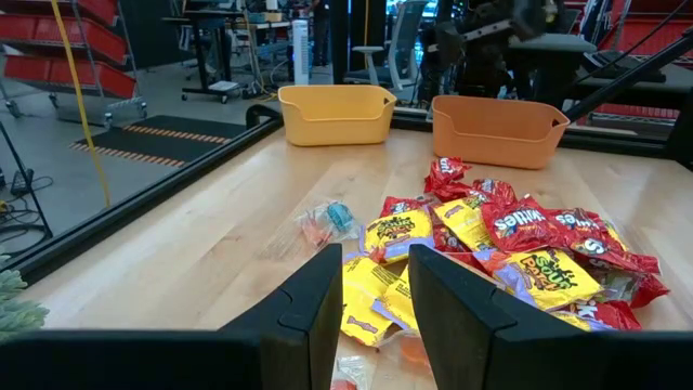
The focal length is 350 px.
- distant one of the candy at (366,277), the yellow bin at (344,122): The yellow bin.
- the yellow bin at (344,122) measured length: 0.187m.
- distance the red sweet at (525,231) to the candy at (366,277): 0.148m.
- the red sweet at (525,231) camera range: 0.311m.
